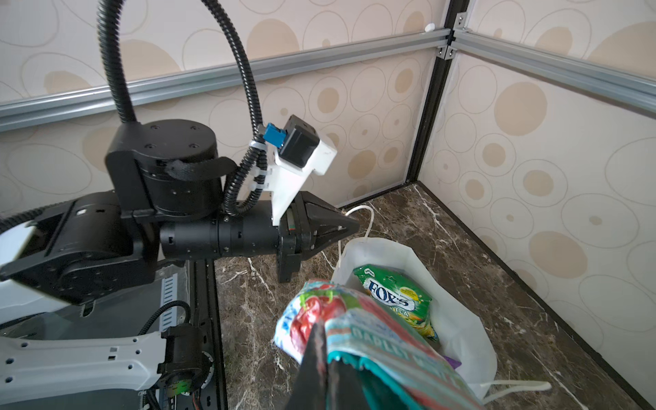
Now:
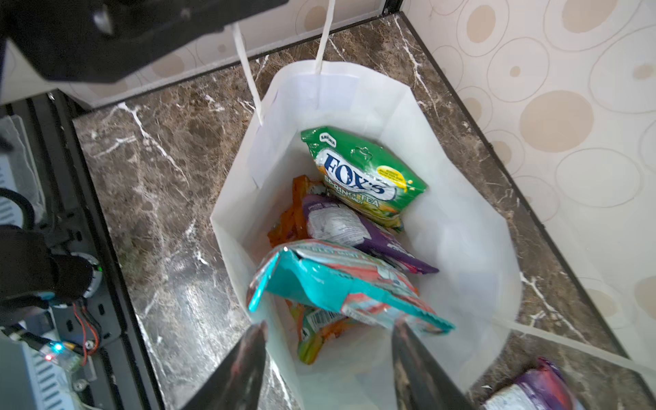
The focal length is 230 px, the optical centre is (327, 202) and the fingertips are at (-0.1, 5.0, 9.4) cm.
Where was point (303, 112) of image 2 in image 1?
[357, 259]
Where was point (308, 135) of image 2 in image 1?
[357, 270]
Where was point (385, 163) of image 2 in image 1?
[404, 285]
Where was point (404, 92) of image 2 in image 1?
[409, 251]
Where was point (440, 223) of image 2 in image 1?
[454, 329]
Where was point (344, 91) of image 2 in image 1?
[379, 249]
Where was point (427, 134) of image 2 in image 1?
[426, 272]
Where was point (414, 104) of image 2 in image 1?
[417, 255]
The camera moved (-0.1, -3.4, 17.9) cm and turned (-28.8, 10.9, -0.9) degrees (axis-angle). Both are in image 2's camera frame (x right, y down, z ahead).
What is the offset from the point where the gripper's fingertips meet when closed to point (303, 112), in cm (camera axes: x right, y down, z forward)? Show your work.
Same point in image 1: (357, 259)
Lens distortion: small, but non-square pixels can throw off triangulation
Estimated depth ≈ 20.9 cm
Right of the camera ≈ -2.2 cm
Down from the camera ≈ -7.7 cm
From the fingertips = (right, down, depth) - fingertips = (-2.2, -7.7, 20.9) - (-0.1, 5.0, 9.4) = (-2.1, -12.7, 11.5) cm
If I closed now, would that point be between the fingertips? no
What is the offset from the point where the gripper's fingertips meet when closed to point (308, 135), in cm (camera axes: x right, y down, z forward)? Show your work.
Same point in image 1: (357, 270)
Lens distortion: small, but non-square pixels can throw off triangulation
Estimated depth ≈ 23.5 cm
Right of the camera ≈ -2.0 cm
Down from the camera ≈ -6.5 cm
From the fingertips = (right, down, depth) - fingertips = (-2.0, -6.5, 23.5) - (-0.1, 5.0, 9.4) = (-1.9, -11.5, 14.1) cm
If I closed now, would that point be between the fingertips? no
